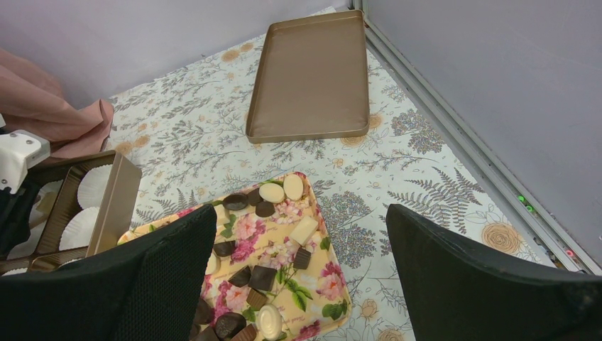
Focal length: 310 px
width across the chocolate at (264, 273):
2.8 cm
greater camera distance (the chocolate at (264, 273), the brown divided box at (67, 170)):
the brown divided box
the flower-patterned tray observed depth:
36.4 cm
